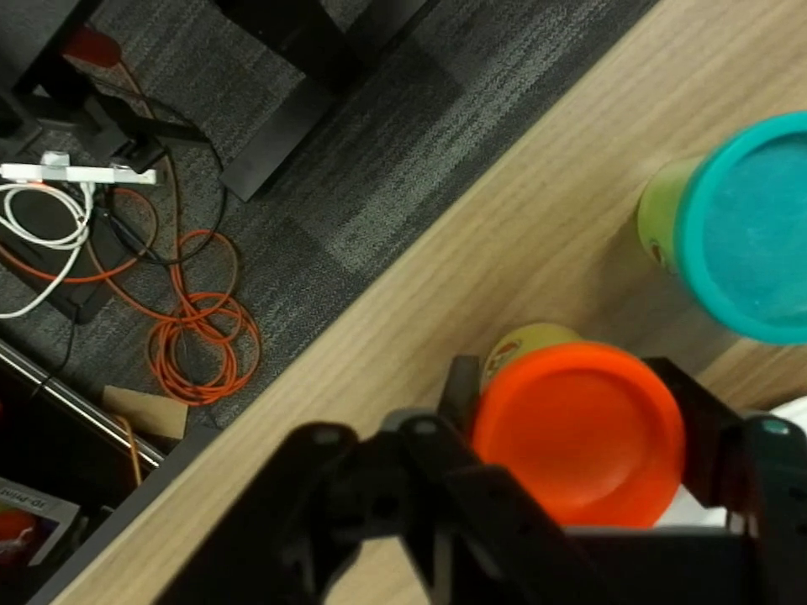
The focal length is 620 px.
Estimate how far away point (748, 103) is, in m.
0.180
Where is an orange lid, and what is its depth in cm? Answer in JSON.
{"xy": [580, 435], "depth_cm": 15.0}
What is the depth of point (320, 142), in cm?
122.0
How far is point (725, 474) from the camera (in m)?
0.135
